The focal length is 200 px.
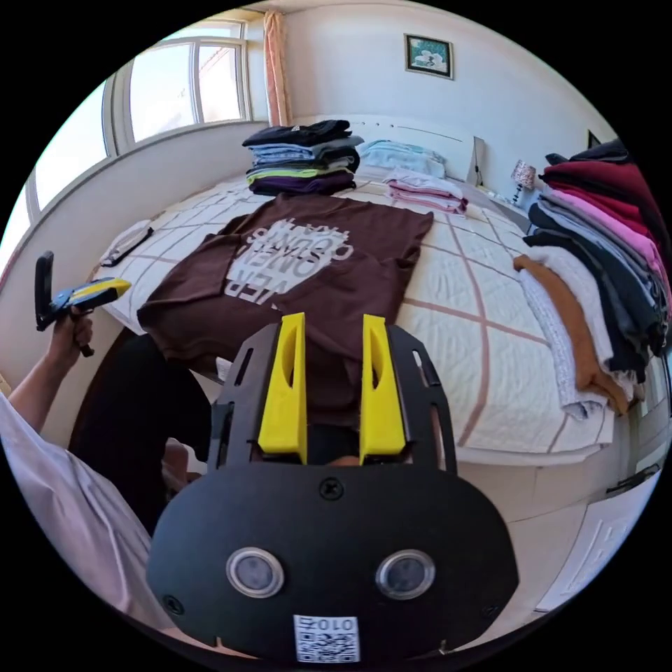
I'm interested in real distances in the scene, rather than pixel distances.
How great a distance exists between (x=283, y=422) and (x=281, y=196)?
2.291 ft

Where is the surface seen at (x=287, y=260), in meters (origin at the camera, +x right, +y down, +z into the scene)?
(-0.083, -0.138, 0.303)

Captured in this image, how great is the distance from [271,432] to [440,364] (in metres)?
0.207

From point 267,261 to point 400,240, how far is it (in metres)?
0.262

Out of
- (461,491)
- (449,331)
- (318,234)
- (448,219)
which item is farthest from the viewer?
(448,219)

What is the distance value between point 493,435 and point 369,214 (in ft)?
1.724

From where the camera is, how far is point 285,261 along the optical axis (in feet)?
0.988

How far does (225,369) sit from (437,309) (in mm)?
319

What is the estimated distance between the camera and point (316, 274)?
284 millimetres

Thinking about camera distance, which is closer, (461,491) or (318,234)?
(461,491)

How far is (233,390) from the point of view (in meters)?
0.075

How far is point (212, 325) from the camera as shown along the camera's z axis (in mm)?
257

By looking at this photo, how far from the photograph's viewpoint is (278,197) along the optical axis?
52.0cm

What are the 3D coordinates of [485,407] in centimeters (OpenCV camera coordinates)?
(17.8, 7.6, 18.9)

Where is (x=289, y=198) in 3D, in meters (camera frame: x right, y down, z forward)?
(-0.154, -0.466, 0.522)

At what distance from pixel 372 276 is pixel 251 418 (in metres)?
0.265

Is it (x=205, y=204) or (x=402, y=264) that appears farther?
(x=205, y=204)

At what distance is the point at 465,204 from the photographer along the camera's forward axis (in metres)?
0.468

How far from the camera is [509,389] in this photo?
187 millimetres

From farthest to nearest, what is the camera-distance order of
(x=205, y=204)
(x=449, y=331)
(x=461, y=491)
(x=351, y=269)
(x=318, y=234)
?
(x=205, y=204)
(x=318, y=234)
(x=351, y=269)
(x=449, y=331)
(x=461, y=491)

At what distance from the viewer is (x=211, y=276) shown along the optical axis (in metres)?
0.289

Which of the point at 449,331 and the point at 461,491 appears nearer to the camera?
the point at 461,491

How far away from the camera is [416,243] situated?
340mm
